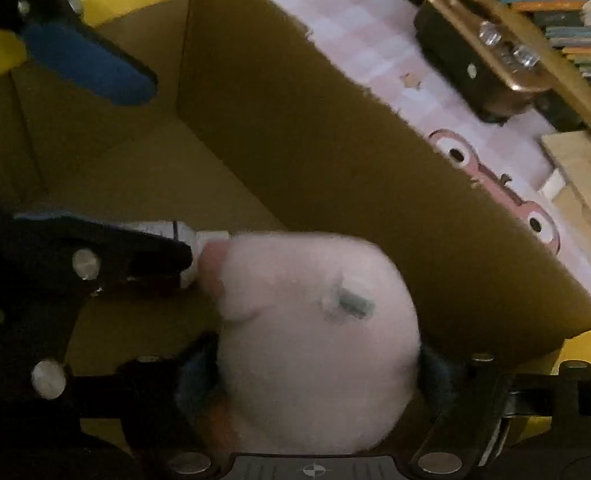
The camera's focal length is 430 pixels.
Point (34, 318) has a depth from the camera of 6.5 centimeters.
Looking through the camera, the plush at (314, 342) is about 9.2 centimeters away.
The scene depth at point (526, 464) is 5.0 centimeters.
Along the camera's viewing axis, point (212, 146) is 24.6 centimeters out.
From the viewpoint of this photo, point (556, 401) is 6.7 centimeters away.
As far as I can tell, point (102, 347) is 18.8 centimeters from the camera.
Point (329, 263) is at a depth of 9.6 centimeters.
The estimated depth of point (325, 110) from the camera is 16.6 centimeters.
